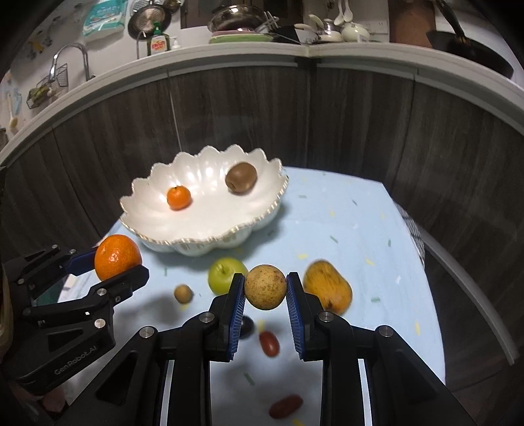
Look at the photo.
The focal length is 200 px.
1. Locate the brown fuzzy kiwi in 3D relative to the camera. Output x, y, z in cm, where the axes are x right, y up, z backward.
-4.2, 8.8, -35.3
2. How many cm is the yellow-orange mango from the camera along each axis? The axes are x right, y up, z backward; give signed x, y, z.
6.5, -6.6, -19.5
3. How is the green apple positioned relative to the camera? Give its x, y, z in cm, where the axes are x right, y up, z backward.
-4.5, -5.2, -21.1
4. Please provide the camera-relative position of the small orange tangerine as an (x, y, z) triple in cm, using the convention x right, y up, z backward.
-15.3, 5.1, -33.3
